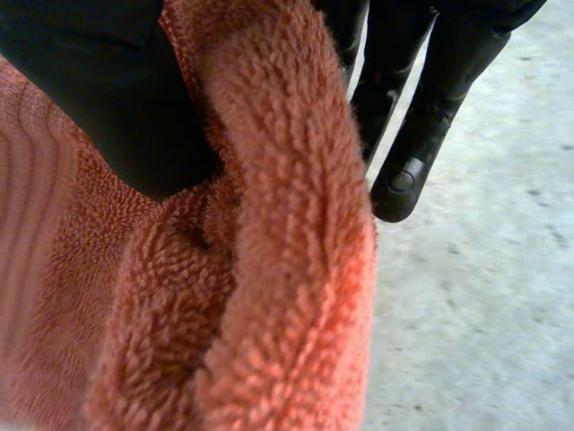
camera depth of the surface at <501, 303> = 48.5 centimetres
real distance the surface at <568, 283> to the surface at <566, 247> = 5.7 centimetres
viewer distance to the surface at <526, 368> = 45.2 centimetres
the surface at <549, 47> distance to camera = 70.9 centimetres
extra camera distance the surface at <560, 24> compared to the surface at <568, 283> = 23.3 centimetres
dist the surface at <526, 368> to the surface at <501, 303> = 8.3 centimetres
